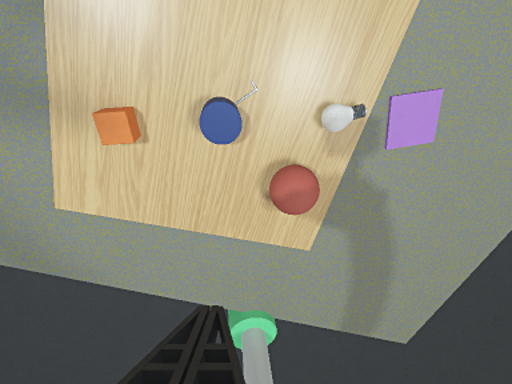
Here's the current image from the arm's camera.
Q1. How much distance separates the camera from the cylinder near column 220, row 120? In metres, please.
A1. approx. 0.316 m

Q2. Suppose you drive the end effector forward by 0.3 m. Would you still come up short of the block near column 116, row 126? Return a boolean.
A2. false

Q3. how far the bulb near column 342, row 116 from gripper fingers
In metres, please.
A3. approx. 0.304 m

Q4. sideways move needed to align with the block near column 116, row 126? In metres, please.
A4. left 0.144 m

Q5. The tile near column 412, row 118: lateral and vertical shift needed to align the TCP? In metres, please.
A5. right 0.215 m; up 0.089 m

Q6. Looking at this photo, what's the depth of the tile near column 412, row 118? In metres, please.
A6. approx. 0.381 m

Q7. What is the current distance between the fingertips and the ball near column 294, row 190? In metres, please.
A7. approx. 0.258 m

